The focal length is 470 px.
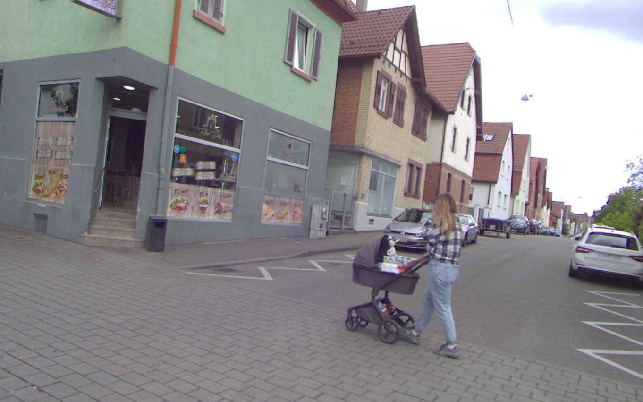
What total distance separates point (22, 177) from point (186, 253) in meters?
4.52

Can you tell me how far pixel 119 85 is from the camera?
33.6 feet

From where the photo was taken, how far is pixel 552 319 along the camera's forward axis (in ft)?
25.7

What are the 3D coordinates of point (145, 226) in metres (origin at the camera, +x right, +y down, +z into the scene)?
(-3.85, 0.53, 10.11)

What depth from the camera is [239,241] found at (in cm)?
1277

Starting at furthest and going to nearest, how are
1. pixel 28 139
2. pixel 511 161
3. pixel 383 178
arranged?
pixel 511 161
pixel 383 178
pixel 28 139

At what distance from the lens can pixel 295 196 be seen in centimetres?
1526

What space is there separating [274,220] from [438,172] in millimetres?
17650

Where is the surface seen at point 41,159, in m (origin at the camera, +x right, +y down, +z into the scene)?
(-6.61, -0.93, 10.88)

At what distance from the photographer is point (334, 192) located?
17575 mm

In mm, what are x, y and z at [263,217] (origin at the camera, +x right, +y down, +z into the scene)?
(-1741, 465, 13951)

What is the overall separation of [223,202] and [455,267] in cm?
836

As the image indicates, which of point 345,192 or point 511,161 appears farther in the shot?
point 511,161

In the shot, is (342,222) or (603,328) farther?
(342,222)

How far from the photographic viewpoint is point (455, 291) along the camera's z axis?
5.14 meters

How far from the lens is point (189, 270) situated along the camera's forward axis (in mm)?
8776

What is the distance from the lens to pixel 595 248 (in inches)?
501

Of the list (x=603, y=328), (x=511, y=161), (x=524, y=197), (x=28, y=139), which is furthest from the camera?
(x=524, y=197)

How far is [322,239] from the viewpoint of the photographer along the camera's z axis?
16.0 meters

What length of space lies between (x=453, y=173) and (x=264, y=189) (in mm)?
21041

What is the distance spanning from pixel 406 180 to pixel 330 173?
220 inches

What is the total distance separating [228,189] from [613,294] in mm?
10458
